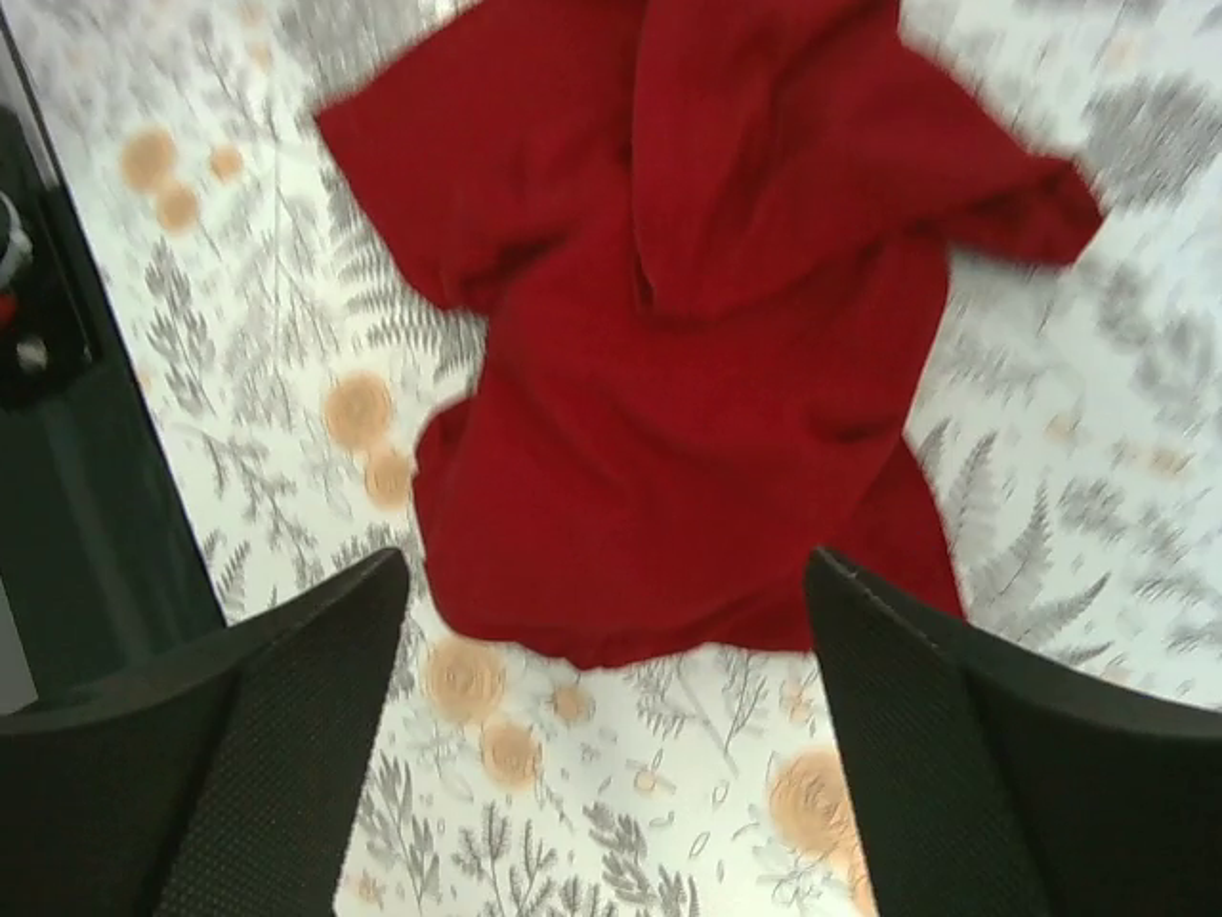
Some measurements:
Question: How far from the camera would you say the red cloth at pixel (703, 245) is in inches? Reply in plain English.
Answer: I'd say 11.7 inches.

